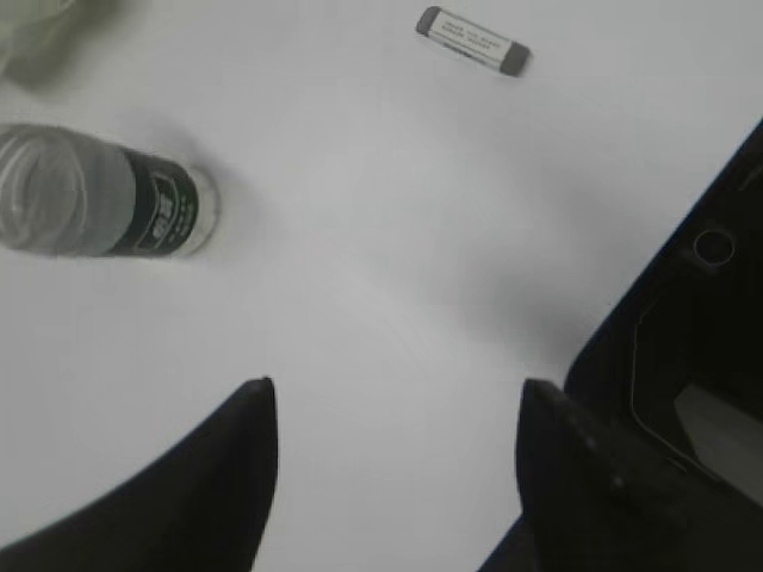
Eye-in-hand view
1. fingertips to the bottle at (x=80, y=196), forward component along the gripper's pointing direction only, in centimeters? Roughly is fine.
15 cm.
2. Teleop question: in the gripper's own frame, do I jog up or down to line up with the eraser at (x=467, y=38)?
Up.
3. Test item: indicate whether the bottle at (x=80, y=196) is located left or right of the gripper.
Left.
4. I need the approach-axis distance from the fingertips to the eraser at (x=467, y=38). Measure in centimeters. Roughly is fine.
23 cm.
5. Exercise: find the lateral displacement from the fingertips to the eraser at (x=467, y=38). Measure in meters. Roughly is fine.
Right: 0.04 m.
